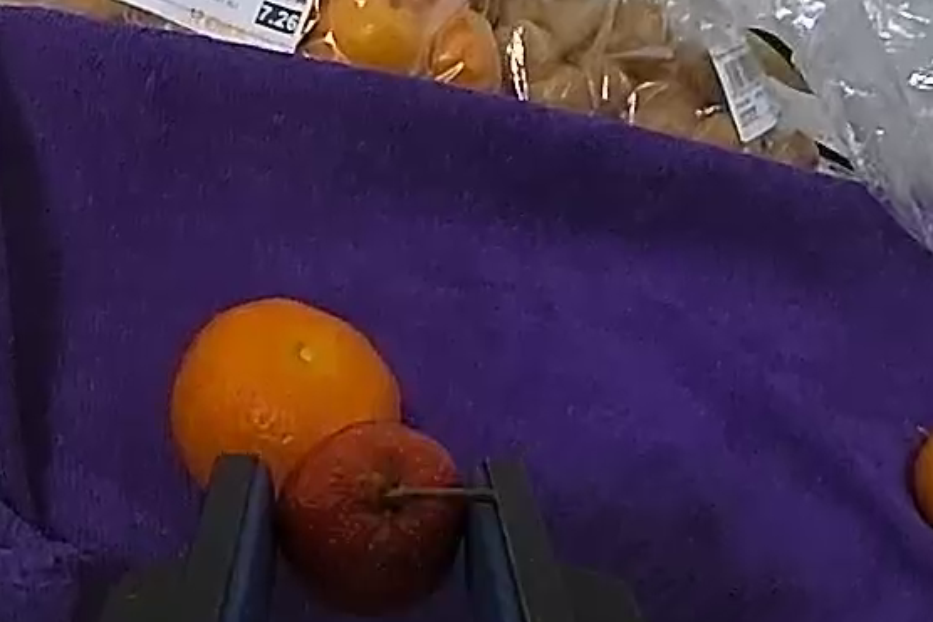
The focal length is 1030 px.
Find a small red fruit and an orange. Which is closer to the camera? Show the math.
Small red fruit: at (368, 547), depth ≈ 11.3 cm
Orange: at (276, 374), depth ≈ 17.2 cm
Depths: 11.3 < 17.2
Closer: small red fruit
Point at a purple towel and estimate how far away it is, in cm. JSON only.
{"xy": [714, 351], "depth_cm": 25.8}
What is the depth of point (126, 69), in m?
0.222
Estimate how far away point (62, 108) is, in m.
0.216
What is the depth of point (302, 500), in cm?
11.6
